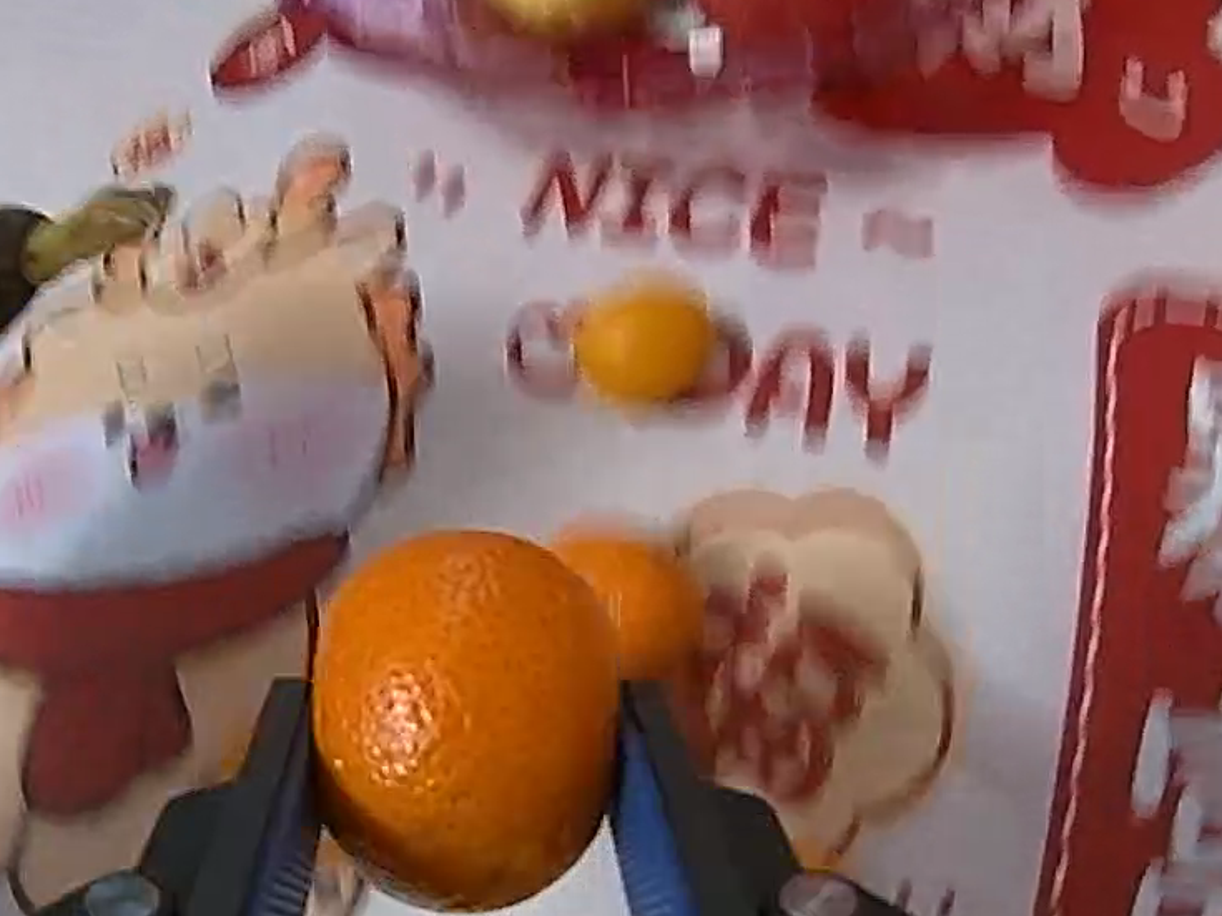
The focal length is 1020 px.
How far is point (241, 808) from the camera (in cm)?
9.1
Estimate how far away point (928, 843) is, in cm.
18.8
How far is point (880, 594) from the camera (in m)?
0.220
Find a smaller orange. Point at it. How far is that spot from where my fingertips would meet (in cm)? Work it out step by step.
Where the fingertips would meet: pixel (472, 721), depth ≈ 12.9 cm
Smaller orange: pixel (649, 599), depth ≈ 20.2 cm
Ahead = object depth − fingertip depth = 20.2 − 12.9 = 7.3 cm
Right of the fingertips ≈ 3.6 cm
Down from the fingertips ≈ -0.5 cm
Distance = √(ahead² + right² + down²) = √(7.3² + 3.6² + (-0.5)²) = 8.2 cm
